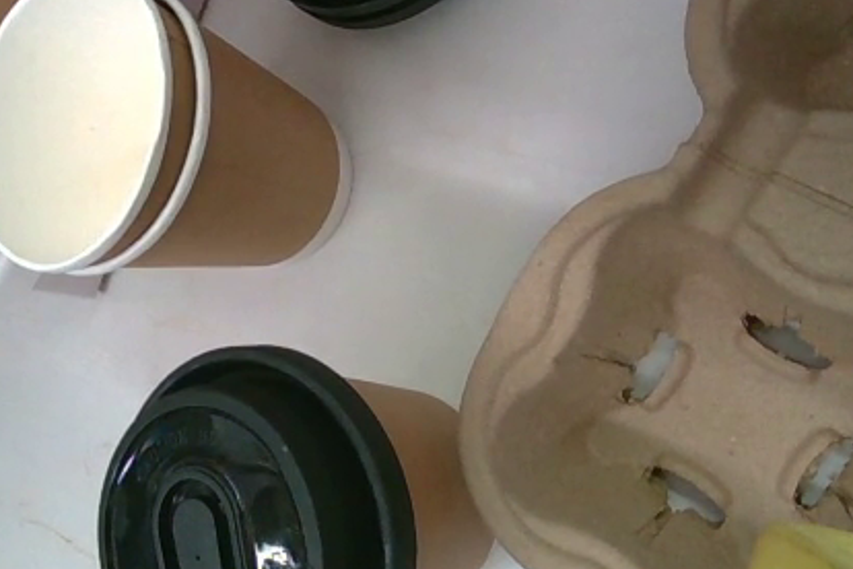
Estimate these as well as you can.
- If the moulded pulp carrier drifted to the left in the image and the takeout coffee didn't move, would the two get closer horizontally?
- yes
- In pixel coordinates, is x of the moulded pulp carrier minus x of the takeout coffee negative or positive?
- positive
